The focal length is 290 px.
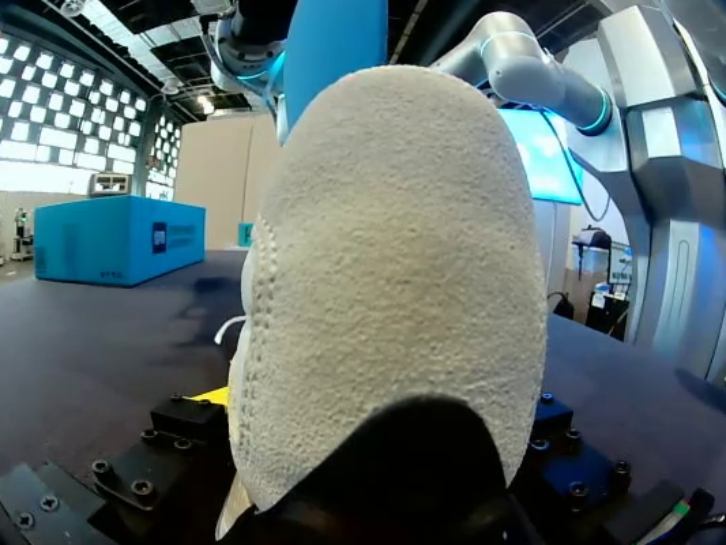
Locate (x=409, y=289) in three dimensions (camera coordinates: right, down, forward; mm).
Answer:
(9, 3, 56)

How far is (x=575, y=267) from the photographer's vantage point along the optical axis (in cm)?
229.9

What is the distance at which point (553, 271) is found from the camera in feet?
7.816

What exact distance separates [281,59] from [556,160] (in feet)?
5.985

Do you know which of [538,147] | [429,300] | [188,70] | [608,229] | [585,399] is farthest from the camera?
[188,70]

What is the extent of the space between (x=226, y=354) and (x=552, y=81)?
0.607 m

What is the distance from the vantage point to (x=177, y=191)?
89.61 inches

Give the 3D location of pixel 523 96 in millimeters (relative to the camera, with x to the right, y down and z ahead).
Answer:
(283, -312, 379)

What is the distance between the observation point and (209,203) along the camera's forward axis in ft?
7.574

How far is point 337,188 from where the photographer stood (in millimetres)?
60

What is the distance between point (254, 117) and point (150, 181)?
4.714 meters

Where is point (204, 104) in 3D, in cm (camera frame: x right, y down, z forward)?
(-386.9, -412.3, 539.1)

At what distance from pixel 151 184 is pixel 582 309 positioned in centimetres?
772.9

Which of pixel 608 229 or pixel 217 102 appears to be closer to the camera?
pixel 608 229

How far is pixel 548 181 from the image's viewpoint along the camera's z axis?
151.5 cm

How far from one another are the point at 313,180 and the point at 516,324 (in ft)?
0.184

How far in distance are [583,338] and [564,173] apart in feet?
5.614

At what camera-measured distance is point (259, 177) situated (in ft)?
7.567

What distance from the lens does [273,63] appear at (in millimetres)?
288

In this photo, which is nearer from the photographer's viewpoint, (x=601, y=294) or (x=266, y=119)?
(x=601, y=294)

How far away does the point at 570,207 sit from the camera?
2.435 meters

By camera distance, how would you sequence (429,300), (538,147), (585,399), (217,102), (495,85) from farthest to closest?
(217,102)
(538,147)
(495,85)
(585,399)
(429,300)
